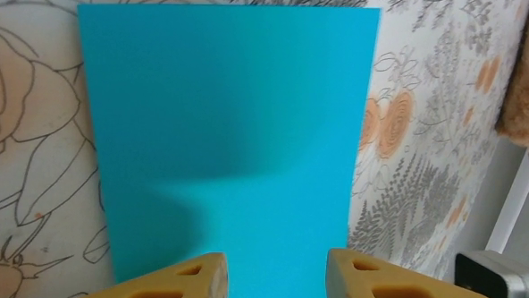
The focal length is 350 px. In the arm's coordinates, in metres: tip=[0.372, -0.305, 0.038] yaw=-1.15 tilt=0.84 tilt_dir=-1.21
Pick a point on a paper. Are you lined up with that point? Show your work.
Paper: pixel (230, 119)
Spot straight below the gripper: (244, 245)
Error right in the image ≈ 0.000 m
Error up in the image ≈ 0.039 m
Image right, in the arm's axes = (cos(yaw), sin(yaw)) = (cos(-1.15), sin(-1.15)) = (0.408, -0.913)
Image up, in the arm's axes = (-sin(yaw), cos(yaw)) = (0.913, 0.408)
Move = error right × image right + error up × image up = 0.000 × (0.408, -0.913) + 0.039 × (0.913, 0.408) = (0.036, 0.016) m
Target = tip + move = (0.372, -0.305) + (0.036, 0.016) = (0.408, -0.289) m
Length of the move = √(0.036² + 0.016²) = 0.039 m
Lined up (within 0.02 m)? 0.039 ≥ 0.02, so no
